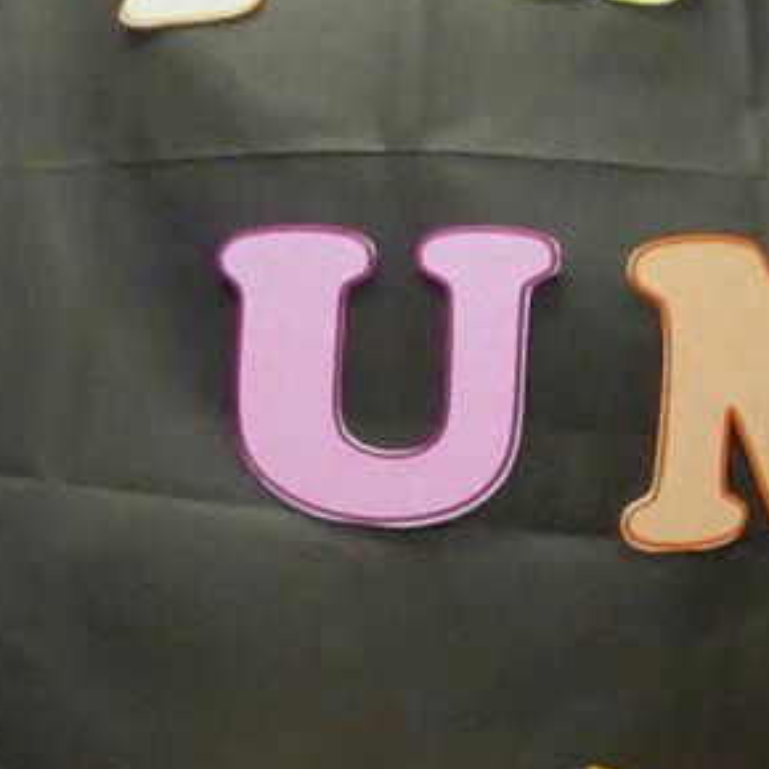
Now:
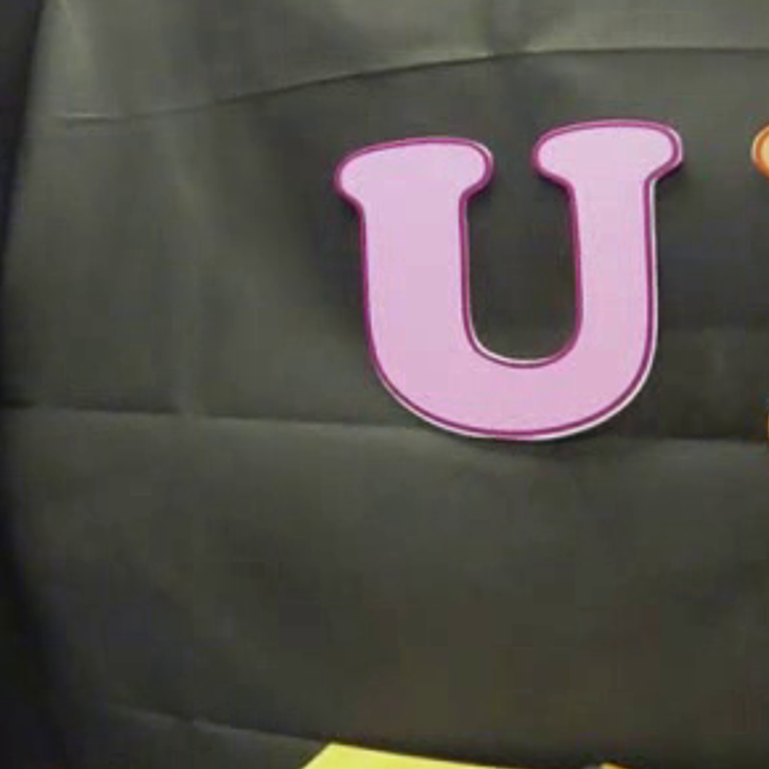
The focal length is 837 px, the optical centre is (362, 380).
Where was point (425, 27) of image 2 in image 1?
[325, 113]
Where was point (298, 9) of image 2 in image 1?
[200, 79]
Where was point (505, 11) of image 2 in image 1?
[405, 105]
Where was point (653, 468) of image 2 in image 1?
[507, 558]
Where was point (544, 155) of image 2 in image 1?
[428, 254]
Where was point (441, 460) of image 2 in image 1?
[302, 541]
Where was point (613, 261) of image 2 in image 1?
[485, 361]
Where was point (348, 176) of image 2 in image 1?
[231, 256]
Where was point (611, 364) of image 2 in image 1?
[474, 459]
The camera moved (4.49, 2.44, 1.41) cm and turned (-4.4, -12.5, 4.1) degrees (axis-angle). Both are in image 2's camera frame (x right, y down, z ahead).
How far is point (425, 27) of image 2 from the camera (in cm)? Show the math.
Same point in image 1: (325, 113)
Lens distortion: too large to triangulate
Depth ≈ 73.5 cm
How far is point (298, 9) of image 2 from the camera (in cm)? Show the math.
Same point in image 1: (200, 79)
Lens distortion: too large to triangulate
Depth ≈ 80.0 cm
